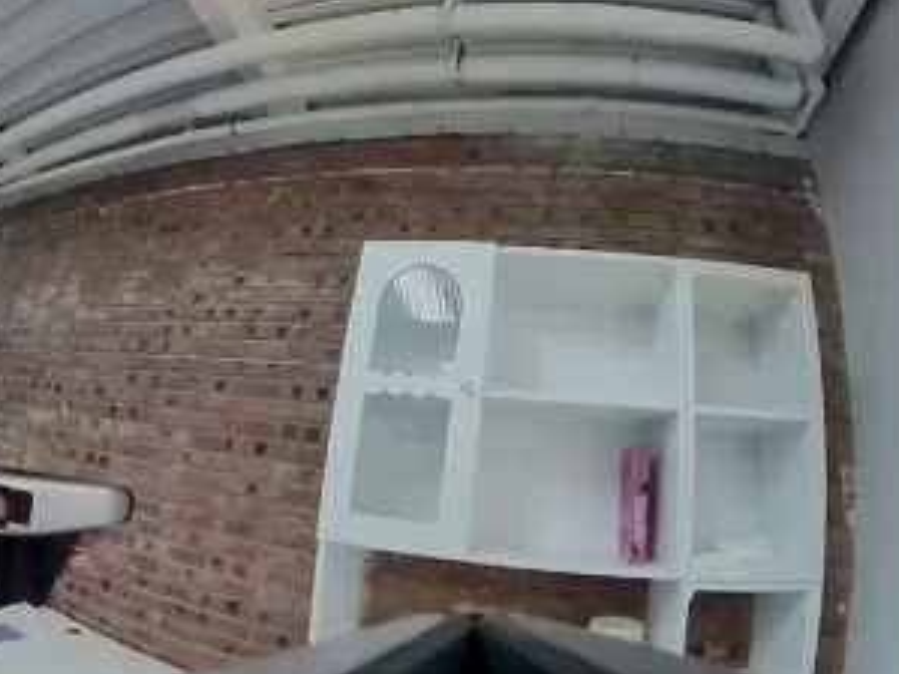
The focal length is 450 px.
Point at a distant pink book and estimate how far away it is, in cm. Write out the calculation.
Position in the image: (638, 507)
Edge pixels: (638, 449), (638, 564)
Span in the image = 564 - 449 = 115 px
Physical span ~ 23.4 cm
Depth = focal length * physical span / span in the image = 450 * 23.4 / 115 = 91.6 cm
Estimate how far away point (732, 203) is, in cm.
126.3
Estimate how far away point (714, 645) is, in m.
0.988
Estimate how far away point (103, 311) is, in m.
1.379
